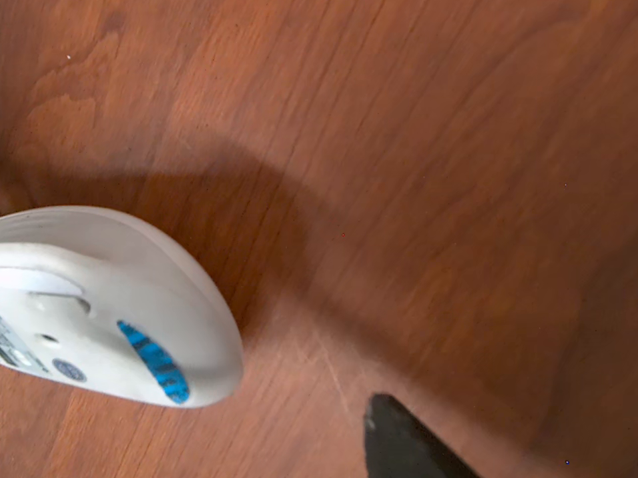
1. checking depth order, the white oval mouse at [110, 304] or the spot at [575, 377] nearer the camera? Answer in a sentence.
Of the white oval mouse at [110, 304] and the spot at [575, 377], the camera is closer to the white oval mouse at [110, 304].
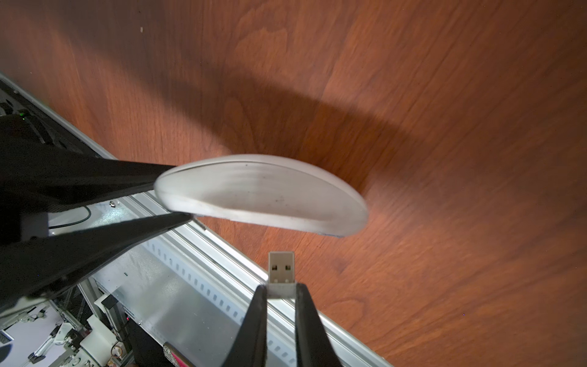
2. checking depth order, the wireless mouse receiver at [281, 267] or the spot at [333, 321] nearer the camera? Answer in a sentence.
Of the wireless mouse receiver at [281, 267] and the spot at [333, 321], the camera is closer to the wireless mouse receiver at [281, 267].
